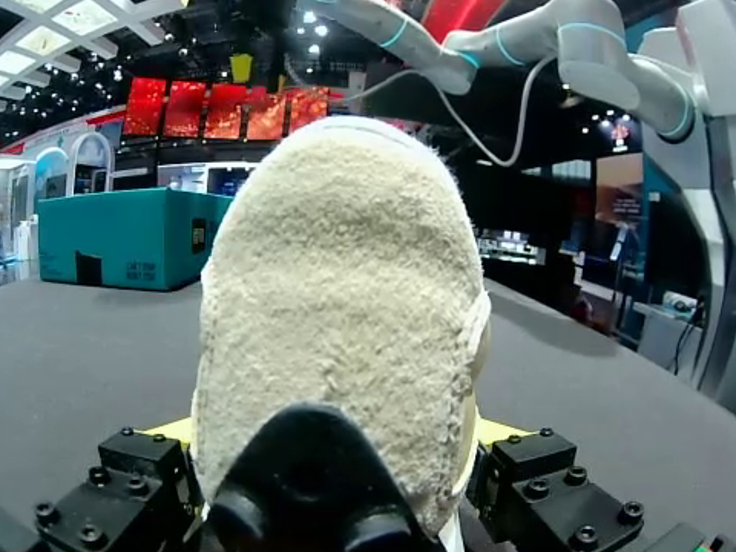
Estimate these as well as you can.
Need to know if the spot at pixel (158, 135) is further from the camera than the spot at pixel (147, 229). Yes.
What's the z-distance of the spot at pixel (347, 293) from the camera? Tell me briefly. Close to 0.06m.
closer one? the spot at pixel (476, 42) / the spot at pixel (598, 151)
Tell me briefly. Pretty sure it's the spot at pixel (476, 42).
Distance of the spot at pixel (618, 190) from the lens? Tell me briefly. I'd say 2.94m.
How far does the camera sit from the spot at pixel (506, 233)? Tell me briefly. It's about 2.73m away.
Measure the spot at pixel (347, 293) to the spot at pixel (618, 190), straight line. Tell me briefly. Straight line: 4.31m.
